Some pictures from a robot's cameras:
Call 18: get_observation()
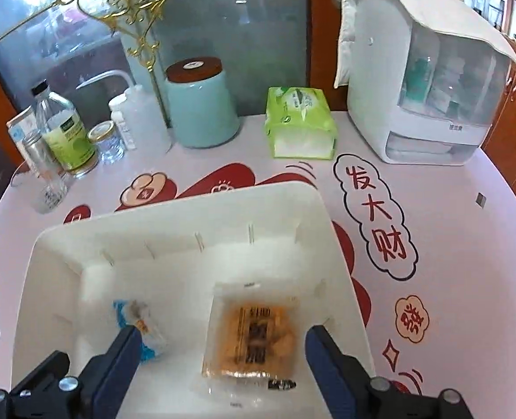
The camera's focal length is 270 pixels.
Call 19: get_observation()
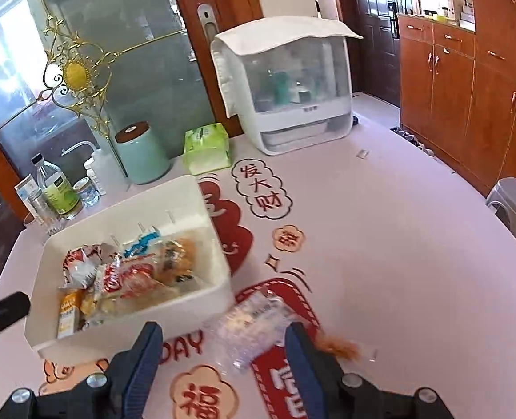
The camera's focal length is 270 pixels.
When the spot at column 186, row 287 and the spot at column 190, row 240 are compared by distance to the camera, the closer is the spot at column 186, row 287.
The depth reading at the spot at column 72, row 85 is 51.6 cm.
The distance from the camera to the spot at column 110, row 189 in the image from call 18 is 39.8 cm.
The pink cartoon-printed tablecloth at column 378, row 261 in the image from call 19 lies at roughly 36.1 cm from the camera.
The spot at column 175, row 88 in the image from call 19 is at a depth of 63.9 cm.
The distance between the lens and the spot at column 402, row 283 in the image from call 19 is 32.8 cm.
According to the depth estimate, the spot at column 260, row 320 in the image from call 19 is 28.8 cm from the camera.
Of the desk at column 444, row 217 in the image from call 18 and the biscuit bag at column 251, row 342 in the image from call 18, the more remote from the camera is the desk.
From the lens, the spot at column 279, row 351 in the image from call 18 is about 20.2 cm away.
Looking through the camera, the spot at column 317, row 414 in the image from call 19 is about 6.6 cm away.
